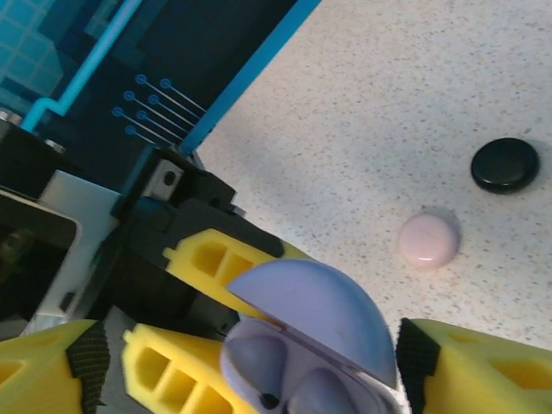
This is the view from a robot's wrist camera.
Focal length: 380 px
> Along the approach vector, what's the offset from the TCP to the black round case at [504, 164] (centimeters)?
Roughly 22.2cm.
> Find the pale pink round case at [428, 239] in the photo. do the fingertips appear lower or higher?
In the photo, the fingertips appear lower than the pale pink round case at [428, 239].
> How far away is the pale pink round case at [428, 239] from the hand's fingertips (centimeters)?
Estimated at 28.3cm.
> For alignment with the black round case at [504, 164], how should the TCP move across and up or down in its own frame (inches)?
You'd move 8.2in right and 1.7in down.
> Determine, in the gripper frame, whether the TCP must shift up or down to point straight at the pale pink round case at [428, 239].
Move down.
